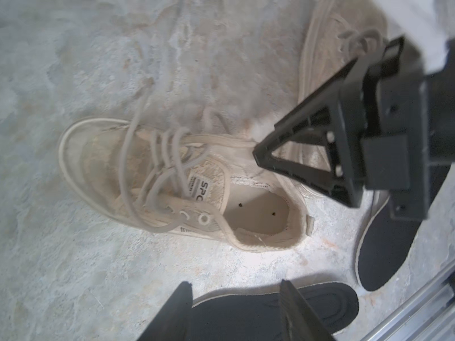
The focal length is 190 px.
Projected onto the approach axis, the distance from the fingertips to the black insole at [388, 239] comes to 0.139 m.
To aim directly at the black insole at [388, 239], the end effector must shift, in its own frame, down.
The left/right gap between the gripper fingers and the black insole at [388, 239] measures 0.212 m right.
